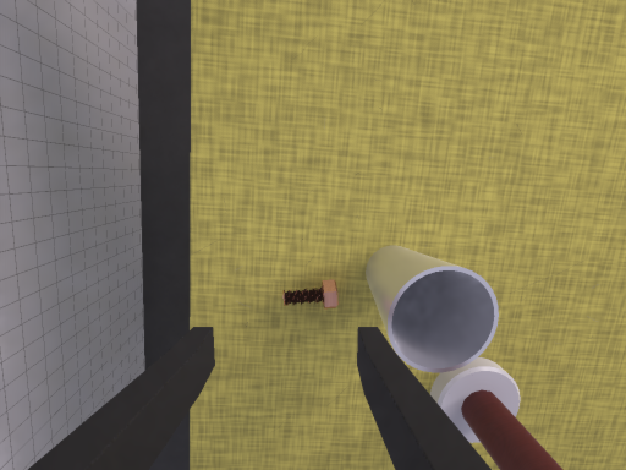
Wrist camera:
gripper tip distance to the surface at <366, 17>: 28 cm
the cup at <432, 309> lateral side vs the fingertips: right
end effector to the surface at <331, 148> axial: 19 cm
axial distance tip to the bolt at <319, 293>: 17 cm
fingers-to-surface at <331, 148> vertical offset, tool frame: 9 cm up
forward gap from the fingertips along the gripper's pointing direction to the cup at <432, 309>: 14 cm
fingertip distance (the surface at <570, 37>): 37 cm
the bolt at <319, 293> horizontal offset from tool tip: 2 cm to the right
